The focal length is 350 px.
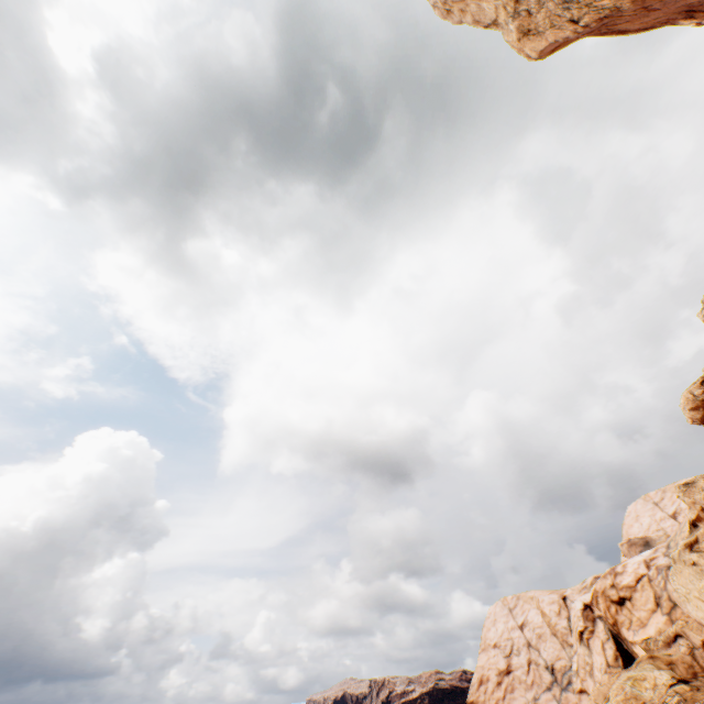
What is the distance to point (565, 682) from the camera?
63.2 m

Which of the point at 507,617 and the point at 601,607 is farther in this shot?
the point at 507,617

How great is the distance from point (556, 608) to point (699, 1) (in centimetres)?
9036

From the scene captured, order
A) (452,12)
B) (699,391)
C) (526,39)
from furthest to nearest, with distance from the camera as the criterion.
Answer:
(699,391) → (452,12) → (526,39)

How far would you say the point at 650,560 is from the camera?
163 feet

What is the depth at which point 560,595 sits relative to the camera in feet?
234

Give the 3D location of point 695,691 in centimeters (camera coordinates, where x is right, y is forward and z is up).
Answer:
(3125, 3200, -3085)

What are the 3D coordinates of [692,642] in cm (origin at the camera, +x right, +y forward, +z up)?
(3539, 3659, -3025)

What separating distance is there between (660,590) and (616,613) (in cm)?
762

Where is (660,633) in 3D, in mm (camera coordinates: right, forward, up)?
(38076, 43438, -34682)

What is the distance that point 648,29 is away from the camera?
15.2 metres

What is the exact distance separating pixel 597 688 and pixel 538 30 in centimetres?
6170

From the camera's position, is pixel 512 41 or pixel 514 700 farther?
pixel 514 700

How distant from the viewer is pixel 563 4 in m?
13.3

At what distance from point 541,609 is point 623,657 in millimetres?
25895

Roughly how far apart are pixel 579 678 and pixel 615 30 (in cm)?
7771

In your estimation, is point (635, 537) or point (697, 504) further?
point (635, 537)

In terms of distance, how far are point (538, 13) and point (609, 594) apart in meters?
67.8

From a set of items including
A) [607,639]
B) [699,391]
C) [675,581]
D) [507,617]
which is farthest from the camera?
[507,617]

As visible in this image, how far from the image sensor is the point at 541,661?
68562mm

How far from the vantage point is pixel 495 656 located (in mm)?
75438

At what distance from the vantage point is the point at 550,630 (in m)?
69.4

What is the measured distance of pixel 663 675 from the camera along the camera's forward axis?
112 feet
